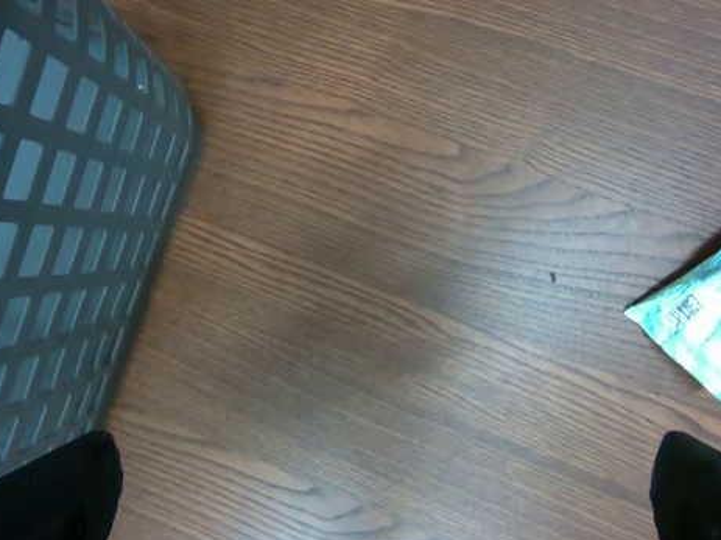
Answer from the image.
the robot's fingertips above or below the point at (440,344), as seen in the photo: Below.
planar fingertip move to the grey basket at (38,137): Left by 15 cm / up by 3 cm.
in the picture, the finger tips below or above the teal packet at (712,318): Below.
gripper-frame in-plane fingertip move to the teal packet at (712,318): Right by 22 cm / down by 10 cm.
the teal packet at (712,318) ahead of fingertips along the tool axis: 22 cm.
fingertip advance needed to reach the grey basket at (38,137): 15 cm.
